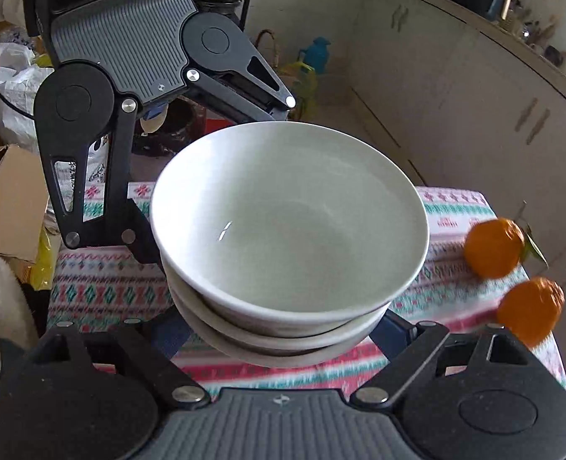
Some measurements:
<question>What margin of depth does the spot at pixel (482, 14) have over the spot at pixel (42, 235)?</question>
<answer>253 mm.</answer>
<question>What's the camera's distance to the spot at pixel (67, 59)?</question>
<answer>104 mm.</answer>
<question>What is the distance between the camera and the spot at pixel (235, 306)?</question>
<answer>80 mm.</answer>
<question>The spot at pixel (178, 24) or the spot at pixel (295, 383), which one's closer?</question>
<answer>The spot at pixel (178, 24).</answer>
